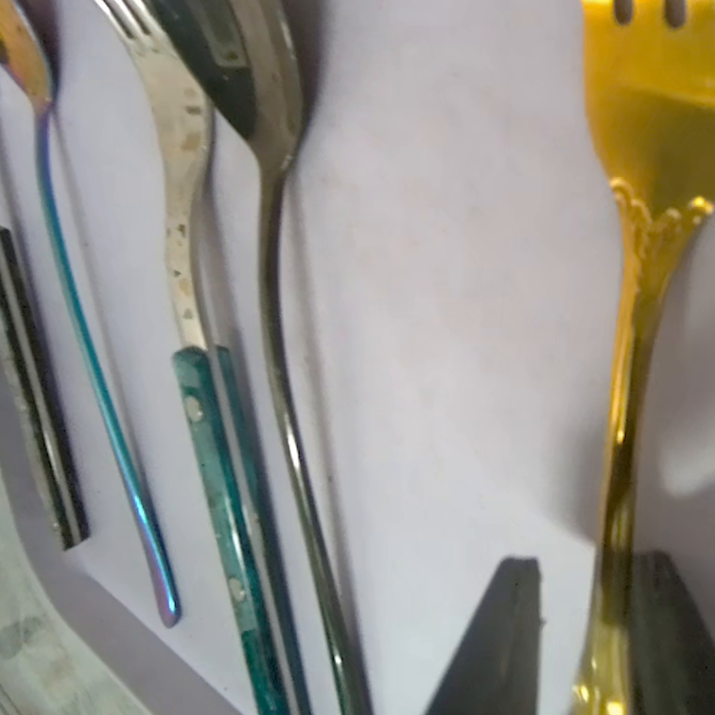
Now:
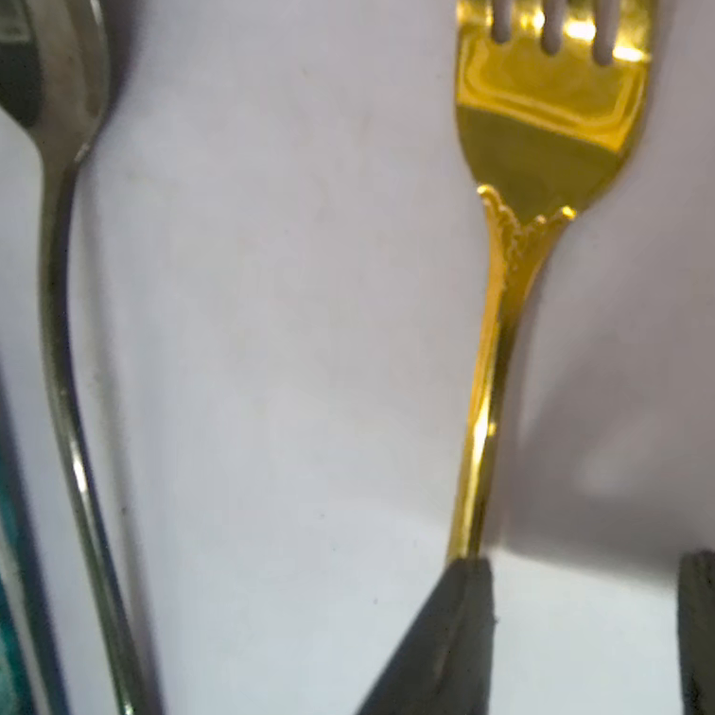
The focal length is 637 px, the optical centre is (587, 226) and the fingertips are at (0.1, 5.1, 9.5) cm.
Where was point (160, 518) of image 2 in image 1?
[356, 489]
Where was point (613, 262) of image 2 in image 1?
out of view
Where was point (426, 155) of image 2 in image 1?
[563, 150]
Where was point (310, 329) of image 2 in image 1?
[466, 324]
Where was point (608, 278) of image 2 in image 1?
out of view
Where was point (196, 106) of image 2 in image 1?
[371, 115]
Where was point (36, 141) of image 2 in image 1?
[255, 152]
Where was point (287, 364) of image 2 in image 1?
[450, 356]
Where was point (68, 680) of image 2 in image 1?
[296, 618]
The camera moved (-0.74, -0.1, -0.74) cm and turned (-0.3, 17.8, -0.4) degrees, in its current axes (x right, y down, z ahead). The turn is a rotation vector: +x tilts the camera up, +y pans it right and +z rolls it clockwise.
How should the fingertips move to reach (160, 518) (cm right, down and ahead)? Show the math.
Same point in image 1: (356, 489)
Lens distortion: small
Without the rotation = (356, 489) rotated by (0.3, -17.8, 0.4) degrees = (93, 532)
Shift in x = 93 - 160 = -67 px
Pixels from centre = 93 - 587 = -494 px
Depth = (focal length * move right - pixels from centre * move ahead) / shift = (637 * (-0.74) - (-494) * (-0.74)) / (-67) = (-471.38 - 365.56) / (-67) = -836.94 / (-67) = 12.5 cm
Right of the camera: about -8.4 cm
Down from the camera: about 5.4 cm
Offset = (right, down, depth) - fingertips = (-8.4, 5.4, 12.5) - (0.1, 5.1, 9.5) = (-8.5, 0.3, 3.0) cm
If I closed now, would that point be between the fingertips? no
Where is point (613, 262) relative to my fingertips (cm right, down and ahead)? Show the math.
Same point in image 1: out of view, so can't triangulate
Depth by eye: about 8.8 cm
Right of the camera = (x - centre x) * depth / focal length = (613 - 587) * 8.8 / 637 = 0.4 cm
Down from the camera = (y - centre y) * depth / focal length = (262 - 226) * 8.8 / 637 = 0.5 cm
Offset = (right, down, depth) - fingertips = (0.4, 0.5, 8.8) - (0.1, 5.1, 9.5) = (0.3, -4.6, -0.7) cm
If I closed now, would that point be between the fingertips? no
